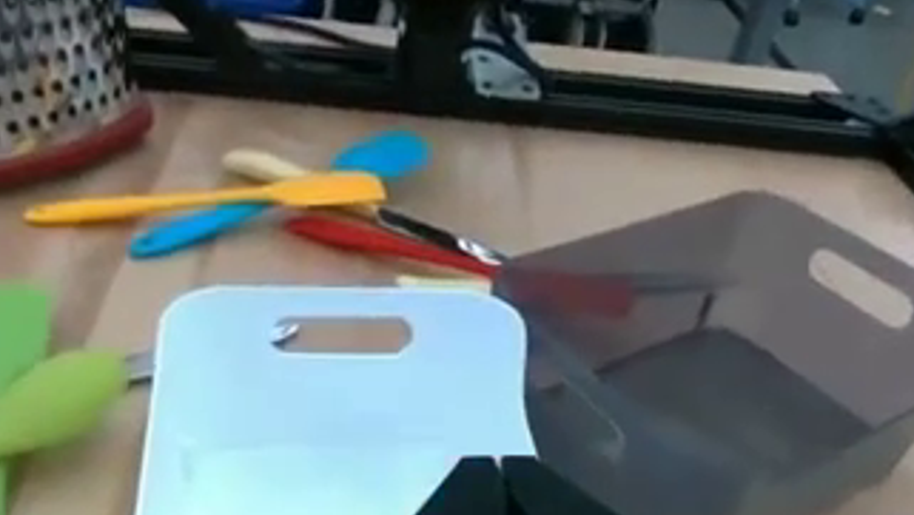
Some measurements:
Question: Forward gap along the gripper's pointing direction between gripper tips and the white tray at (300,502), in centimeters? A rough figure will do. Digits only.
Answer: 23

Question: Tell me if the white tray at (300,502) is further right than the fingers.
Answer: no

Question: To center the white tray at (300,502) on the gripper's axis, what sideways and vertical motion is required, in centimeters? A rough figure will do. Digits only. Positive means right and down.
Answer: [-5, 14]

